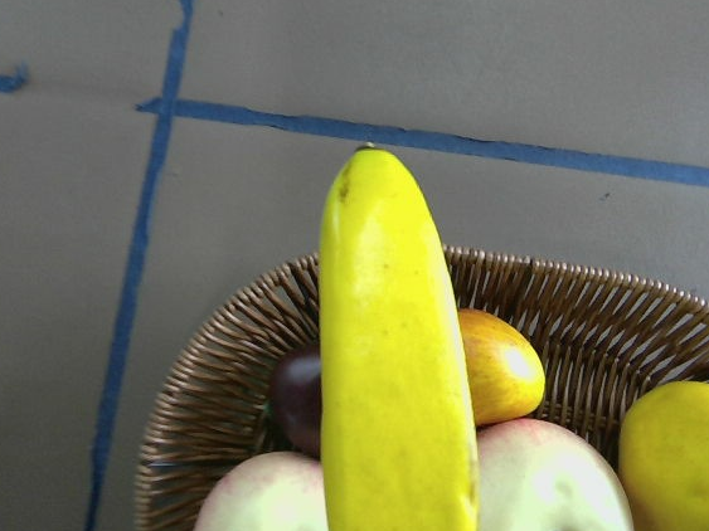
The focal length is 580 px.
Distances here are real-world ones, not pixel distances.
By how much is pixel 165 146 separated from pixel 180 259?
0.065 m

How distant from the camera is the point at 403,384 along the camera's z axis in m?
0.108

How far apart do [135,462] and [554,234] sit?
251 millimetres

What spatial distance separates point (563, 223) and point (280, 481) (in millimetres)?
192

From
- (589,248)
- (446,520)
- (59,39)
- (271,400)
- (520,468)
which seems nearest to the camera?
(446,520)

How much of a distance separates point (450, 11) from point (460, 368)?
0.874ft

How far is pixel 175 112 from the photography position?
12.81 inches

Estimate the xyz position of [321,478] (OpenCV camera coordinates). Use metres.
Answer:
(-0.013, 0.087, 0.238)

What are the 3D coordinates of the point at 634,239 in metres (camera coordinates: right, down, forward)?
(0.146, -0.013, 0.306)

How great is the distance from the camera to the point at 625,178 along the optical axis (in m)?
0.309

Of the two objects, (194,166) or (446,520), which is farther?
(194,166)

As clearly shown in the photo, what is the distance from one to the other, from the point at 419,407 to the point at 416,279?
0.026 metres

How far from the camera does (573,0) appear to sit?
32.0 cm

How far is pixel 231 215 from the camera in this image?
0.318 meters

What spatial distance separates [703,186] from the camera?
30.7 centimetres

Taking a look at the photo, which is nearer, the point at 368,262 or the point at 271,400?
the point at 368,262

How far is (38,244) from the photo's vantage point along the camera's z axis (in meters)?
0.322

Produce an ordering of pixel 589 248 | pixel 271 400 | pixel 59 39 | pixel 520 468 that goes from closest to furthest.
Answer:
pixel 520 468, pixel 271 400, pixel 589 248, pixel 59 39

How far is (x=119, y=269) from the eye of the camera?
31.8cm

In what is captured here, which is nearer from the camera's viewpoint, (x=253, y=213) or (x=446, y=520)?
(x=446, y=520)

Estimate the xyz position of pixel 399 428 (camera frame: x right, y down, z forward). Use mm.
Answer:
(8, 30, 106)

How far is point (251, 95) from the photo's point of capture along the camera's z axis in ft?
1.064

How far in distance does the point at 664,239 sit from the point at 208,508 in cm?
25.7
